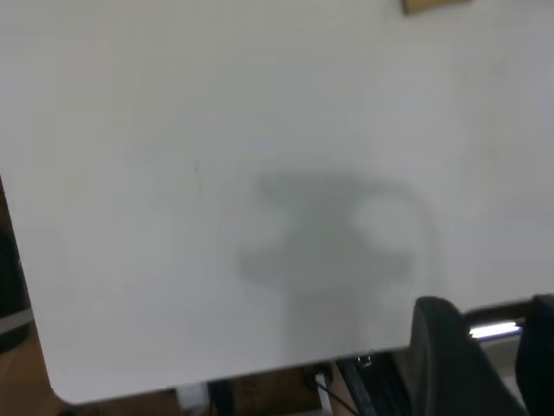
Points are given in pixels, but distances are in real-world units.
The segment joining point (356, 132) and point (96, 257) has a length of 0.30 m.
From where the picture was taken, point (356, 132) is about 0.52 m away.
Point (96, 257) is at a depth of 0.57 m.
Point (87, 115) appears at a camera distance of 0.56 m.
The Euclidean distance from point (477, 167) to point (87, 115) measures 0.40 m.
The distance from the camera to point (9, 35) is 0.57 m.
